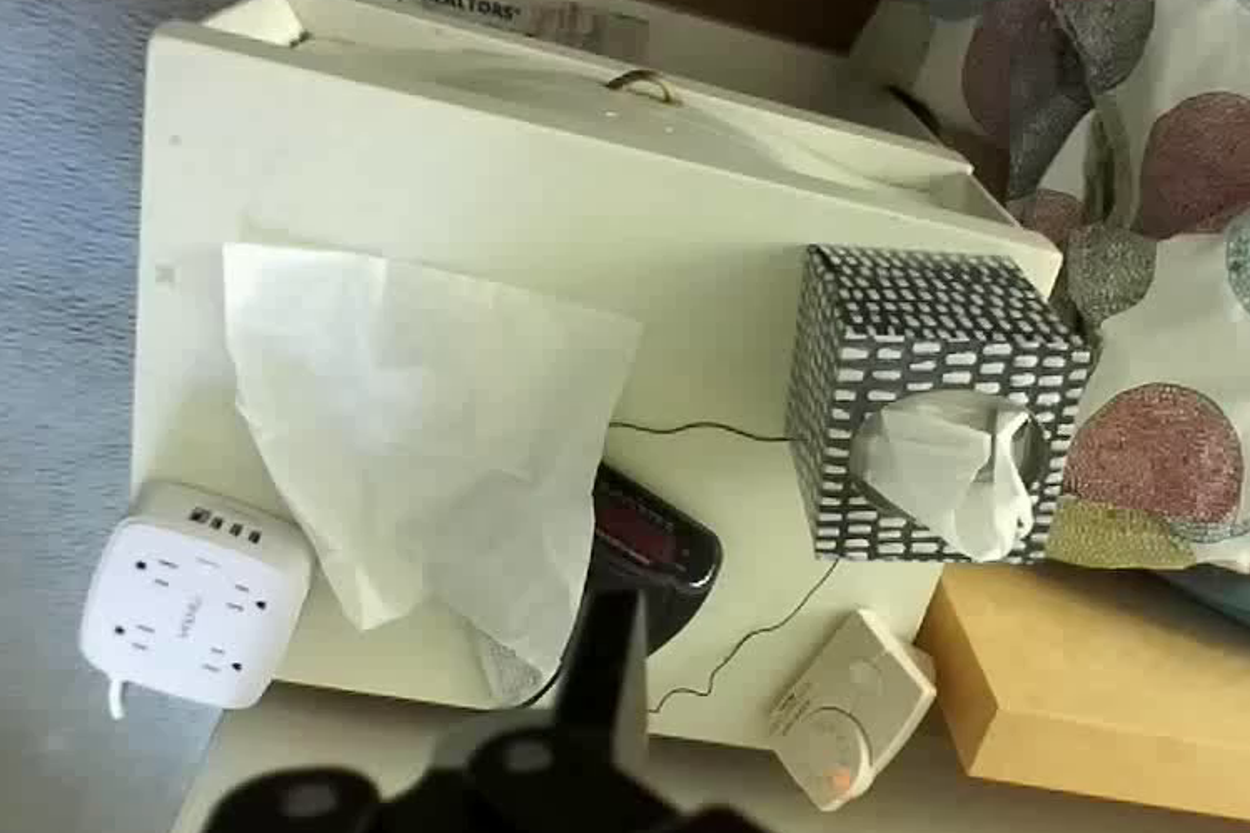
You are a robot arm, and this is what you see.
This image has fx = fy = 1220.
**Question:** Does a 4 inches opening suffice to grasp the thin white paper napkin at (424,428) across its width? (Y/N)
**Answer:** N.

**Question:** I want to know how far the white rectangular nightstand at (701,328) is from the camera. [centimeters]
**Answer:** The z-distance from the camera to the white rectangular nightstand at (701,328) is 65 centimeters.

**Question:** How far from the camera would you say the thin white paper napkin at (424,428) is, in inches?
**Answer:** The distance between the lens and the thin white paper napkin at (424,428) is 26 inches.

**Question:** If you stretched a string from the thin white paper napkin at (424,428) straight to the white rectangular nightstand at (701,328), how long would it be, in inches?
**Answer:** The actual distance between the thin white paper napkin at (424,428) and the white rectangular nightstand at (701,328) is close to 6 inches.

